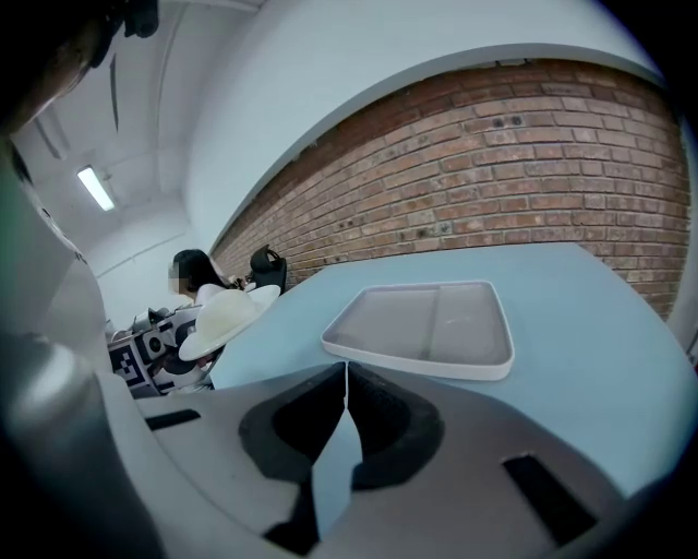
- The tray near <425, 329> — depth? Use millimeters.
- 260 millimeters
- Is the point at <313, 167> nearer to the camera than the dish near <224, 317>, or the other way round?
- the dish near <224, 317>
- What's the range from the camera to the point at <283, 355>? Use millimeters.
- 347 millimeters
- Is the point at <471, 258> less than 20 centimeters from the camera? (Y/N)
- N
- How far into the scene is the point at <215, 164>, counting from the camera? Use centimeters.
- 113.5 centimeters
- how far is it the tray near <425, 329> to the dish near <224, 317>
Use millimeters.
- 294 millimeters
